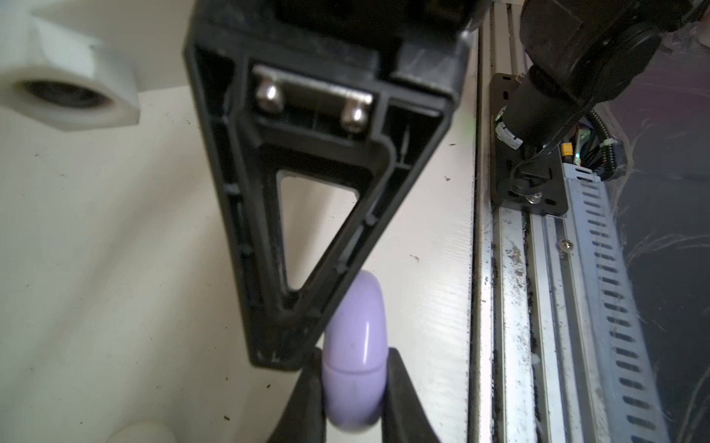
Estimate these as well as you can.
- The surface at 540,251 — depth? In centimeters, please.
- It's 23.2 cm away.
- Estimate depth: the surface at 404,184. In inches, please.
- 2.5 in or so.
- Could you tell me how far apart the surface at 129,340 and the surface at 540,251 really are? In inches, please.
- 14.1 in or so.
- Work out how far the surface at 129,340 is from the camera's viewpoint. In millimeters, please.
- Approximately 194 mm.
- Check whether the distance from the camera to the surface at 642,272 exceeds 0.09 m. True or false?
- True.
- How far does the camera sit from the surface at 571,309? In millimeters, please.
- Roughly 207 mm.
